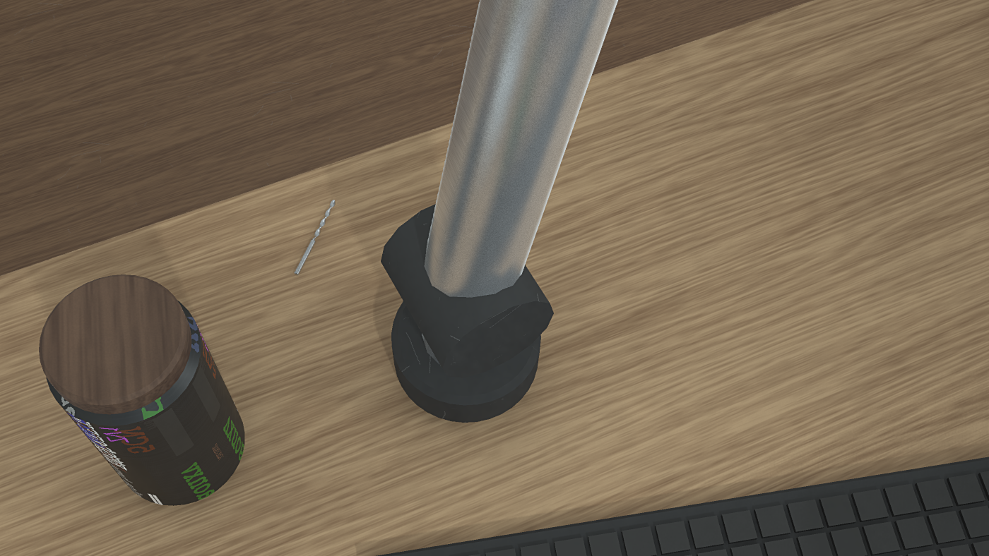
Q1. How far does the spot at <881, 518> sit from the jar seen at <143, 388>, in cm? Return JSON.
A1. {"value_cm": 40.3}

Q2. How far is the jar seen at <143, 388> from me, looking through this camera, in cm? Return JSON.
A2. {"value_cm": 50.9}

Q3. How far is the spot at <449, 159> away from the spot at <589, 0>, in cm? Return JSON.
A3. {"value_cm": 12.4}

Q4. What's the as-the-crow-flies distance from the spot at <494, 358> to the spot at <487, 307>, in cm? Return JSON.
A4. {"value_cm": 5.4}

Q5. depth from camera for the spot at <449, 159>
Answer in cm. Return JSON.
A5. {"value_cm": 50.4}

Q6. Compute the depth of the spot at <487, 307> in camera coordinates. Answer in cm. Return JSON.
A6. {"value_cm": 56.2}

